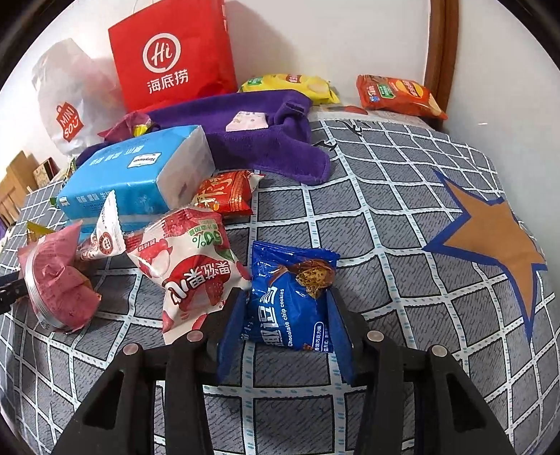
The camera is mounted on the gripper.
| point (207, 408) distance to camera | 7.5 cm |
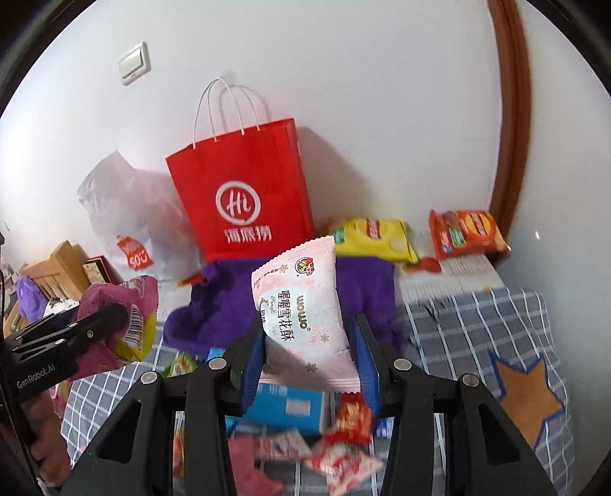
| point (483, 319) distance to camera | 29.2 cm |
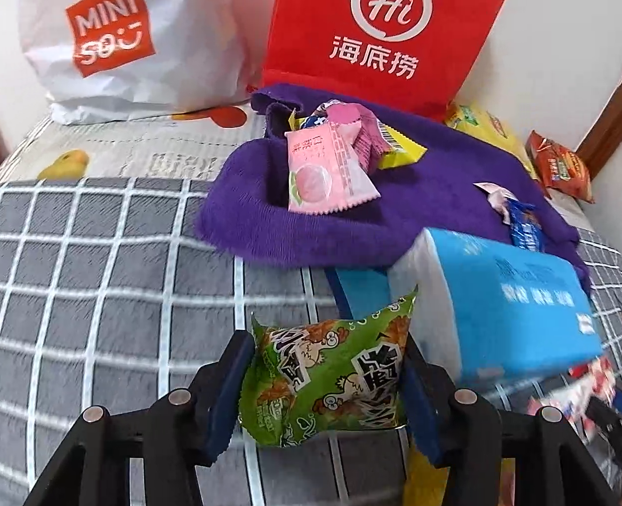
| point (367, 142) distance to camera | 20.4 cm |
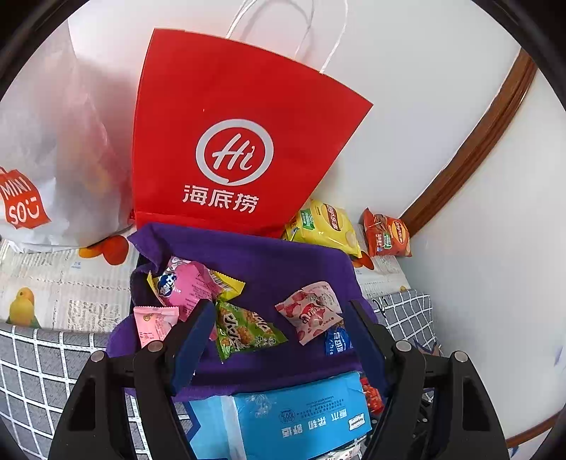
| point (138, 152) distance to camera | 17.4 cm |
